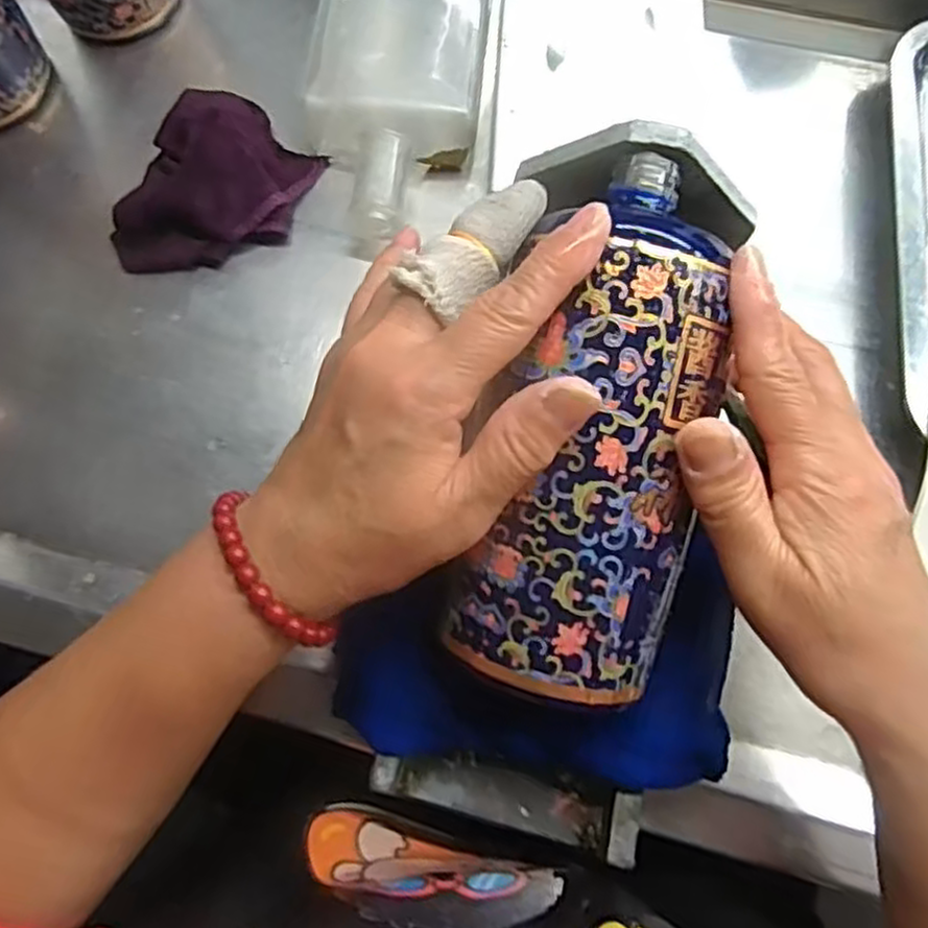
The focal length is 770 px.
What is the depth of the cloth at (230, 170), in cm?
39.8
